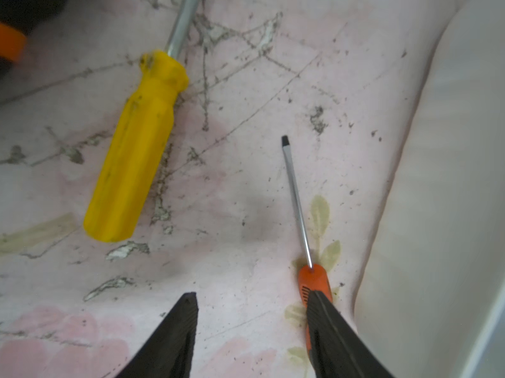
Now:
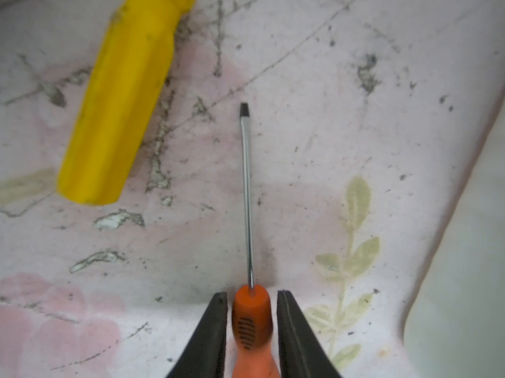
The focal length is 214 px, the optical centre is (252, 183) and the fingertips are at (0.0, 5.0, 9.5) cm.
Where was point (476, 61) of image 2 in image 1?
[393, 105]
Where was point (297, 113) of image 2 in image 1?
[268, 152]
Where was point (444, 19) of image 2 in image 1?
[367, 78]
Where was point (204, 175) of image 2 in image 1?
[198, 206]
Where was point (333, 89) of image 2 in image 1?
[293, 133]
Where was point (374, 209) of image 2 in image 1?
[333, 219]
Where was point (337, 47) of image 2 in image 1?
[294, 103]
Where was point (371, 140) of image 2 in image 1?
[325, 167]
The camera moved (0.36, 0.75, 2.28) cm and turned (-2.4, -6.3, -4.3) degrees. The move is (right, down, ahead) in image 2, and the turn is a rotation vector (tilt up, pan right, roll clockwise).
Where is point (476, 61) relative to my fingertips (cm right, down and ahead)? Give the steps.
Match in image 1: (393, 105)
Lens distortion: small
Without the rotation = (393, 105) rotated by (2.4, 6.3, 4.3) degrees = (439, 100)
Disparity in y = 100 - 61 = 39 px
Pixels from centre = 100 - 183 = -83 px
Depth = (focal length * move down - pixels from centre * move ahead) / disparity = (214 * 0.75 - (-83) * 2.28) / 39 = (160.5 - (-189.24)) / 39 = 349.74 / 39 = 9.0 cm
Right of the camera: about 9.5 cm
Down from the camera: about -4.8 cm
From the fingertips = (right, down, depth) - fingertips = (9.5, -4.8, 9.0) - (0.0, 5.0, 9.5) = (9.5, -9.8, -0.5) cm
Between the fingers? no
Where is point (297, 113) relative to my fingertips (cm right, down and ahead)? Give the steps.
Match in image 1: (268, 152)
Lens distortion: small
Without the rotation = (268, 152) rotated by (2.4, 6.3, 4.3) degrees = (295, 144)
Disparity in y = 144 - 113 = 31 px
Pixels from centre = 144 - 183 = -39 px
Depth = (focal length * move down - pixels from centre * move ahead) / disparity = (214 * 0.75 - (-39) * 2.28) / 31 = (160.5 - (-88.92)) / 31 = 249.42 / 31 = 8.0 cm
Right of the camera = (x - centre x) * depth / focal length = (297 - 252) * 8.0 / 214 = 1.7 cm
Down from the camera = (y - centre y) * depth / focal length = (113 - 183) * 8.0 / 214 = -2.6 cm
From the fingertips = (right, down, depth) - fingertips = (1.7, -2.6, 8.0) - (0.0, 5.0, 9.5) = (1.7, -7.6, -1.5) cm
Between the fingers? no
